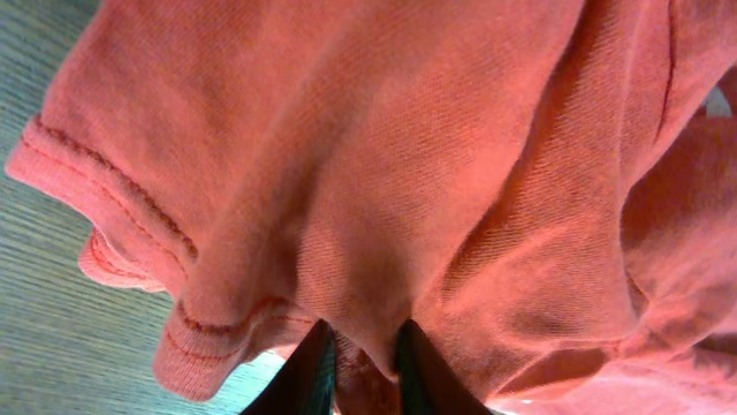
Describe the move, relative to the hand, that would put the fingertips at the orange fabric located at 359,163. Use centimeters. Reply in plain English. 0.1 centimetres to the left, 4.9 centimetres up and 0.5 centimetres back to reach the orange fabric located at 359,163.
